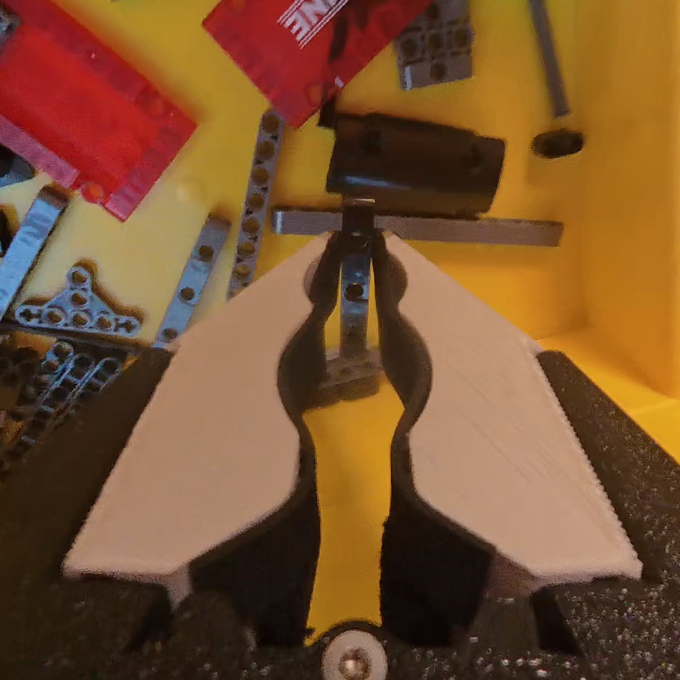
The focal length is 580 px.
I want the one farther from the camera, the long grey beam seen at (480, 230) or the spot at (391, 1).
the long grey beam seen at (480, 230)

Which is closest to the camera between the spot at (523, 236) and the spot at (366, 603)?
the spot at (366, 603)

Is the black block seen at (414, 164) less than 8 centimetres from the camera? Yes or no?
no

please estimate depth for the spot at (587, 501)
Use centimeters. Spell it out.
seven centimetres

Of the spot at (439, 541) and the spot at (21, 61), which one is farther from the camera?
the spot at (21, 61)

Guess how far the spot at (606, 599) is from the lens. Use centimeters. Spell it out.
six centimetres

